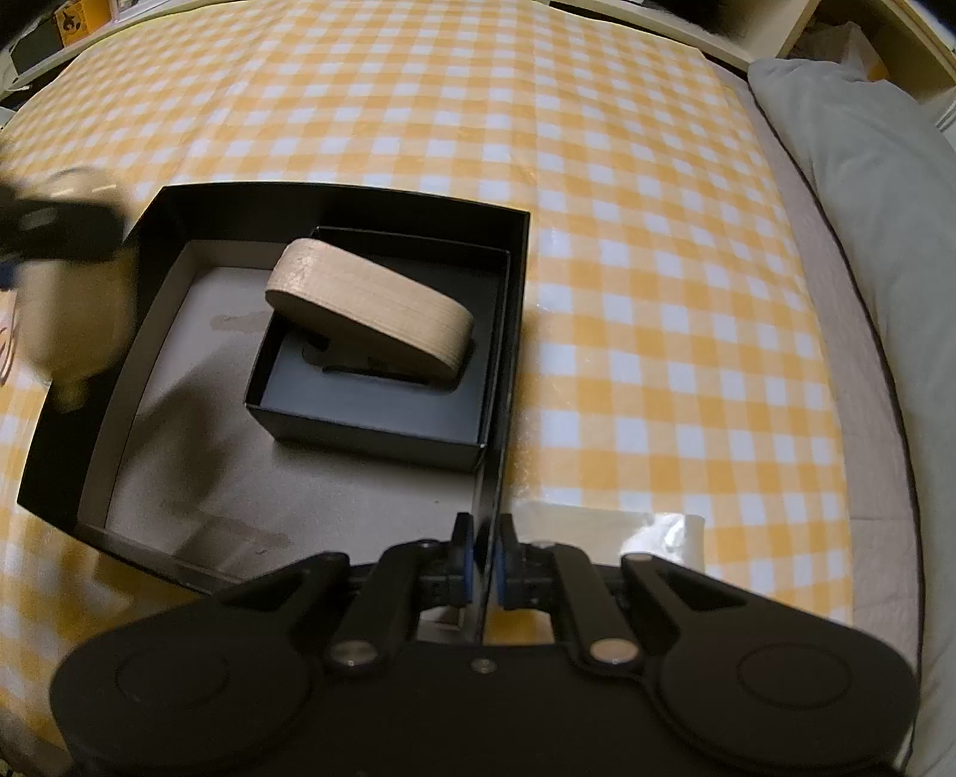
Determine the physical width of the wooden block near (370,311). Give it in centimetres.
Best guess: 3.2cm.

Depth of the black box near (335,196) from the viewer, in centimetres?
The black box near (335,196) sits about 17.5cm away.

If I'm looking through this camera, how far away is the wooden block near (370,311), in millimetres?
Approximately 153mm.

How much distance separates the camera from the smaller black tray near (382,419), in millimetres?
171mm.

